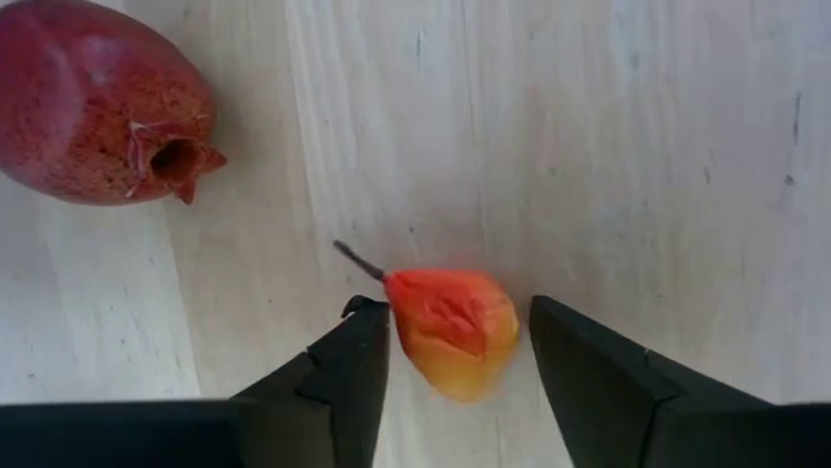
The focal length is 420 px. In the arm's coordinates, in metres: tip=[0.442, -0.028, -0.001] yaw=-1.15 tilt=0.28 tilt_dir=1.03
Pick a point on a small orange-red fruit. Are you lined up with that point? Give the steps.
Small orange-red fruit: at (452, 334)
Spot straight below the gripper: (457, 311)
Gap right in the picture ≈ 0.000 m
Gap up in the picture ≈ -0.001 m
Picture right, in the arm's axes = (cos(yaw), sin(yaw)) = (cos(-1.15), sin(-1.15)) = (0.408, -0.913)
Picture up, in the arm's axes = (-sin(yaw), cos(yaw)) = (0.913, 0.408)
Move = gap right · picture right + gap up · picture up = 0.000 · (0.408, -0.913) + (-0.001) · (0.913, 0.408) = (-0.001, 0.000) m
Goal = tip + move = (0.442, -0.028) + (-0.001, 0.000) = (0.441, -0.028) m
Length of the move = √((-0.001)² + 0.000²) = 0.001 m
Lined up (within 0.02 m)? 0.001 < 0.02, so yes
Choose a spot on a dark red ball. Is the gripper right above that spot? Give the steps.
Dark red ball: at (96, 105)
Spot straight below the gripper: (457, 311)
Gap right in the picture ≈ -0.069 m
Gap up in the picture ≈ 0.049 m
Picture right, in the arm's axes = (cos(yaw), sin(yaw)) = (cos(-1.15), sin(-1.15)) = (0.408, -0.913)
Picture up, in the arm's axes = (-sin(yaw), cos(yaw)) = (0.913, 0.408)
Move = gap right · picture right + gap up · picture up = -0.069 · (0.408, -0.913) + 0.049 · (0.913, 0.408) = (0.017, 0.083) m
Goal = tip + move = (0.442, -0.028) + (0.017, 0.083) = (0.459, 0.055) m
Length of the move = √(0.017² + 0.083²) = 0.085 m
Lined up (within 0.02 m)? 0.085 ≥ 0.02, so no
